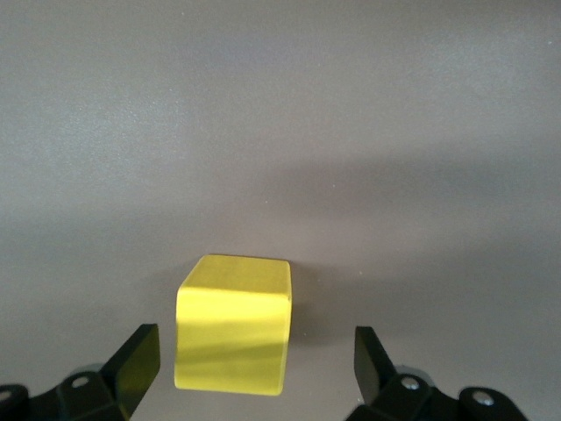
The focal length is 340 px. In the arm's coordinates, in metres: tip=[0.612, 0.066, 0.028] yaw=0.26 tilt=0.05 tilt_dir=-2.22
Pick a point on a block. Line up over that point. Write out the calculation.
Block: at (235, 324)
Where the gripper would land: (260, 335)
Error right in the image ~ -0.009 m
Error up in the image ~ 0.014 m
Image right, in the arm's axes = (cos(yaw), sin(yaw)) = (cos(0.26), sin(0.26)) = (0.966, 0.257)
Image up, in the arm's axes = (-sin(yaw), cos(yaw)) = (-0.257, 0.966)
Move = error right * image right + error up * image up = -0.009 * (0.966, 0.257) + 0.014 * (-0.257, 0.966) = (-0.012, 0.011) m
New position = tip + move = (0.612, 0.066) + (-0.012, 0.011) = (0.600, 0.077) m
Distance to move = sqrt((-0.012)**2 + 0.011**2) = 0.016 m
Lined up to begin with (within 0.02 m)? 0.016 < 0.02, so yes
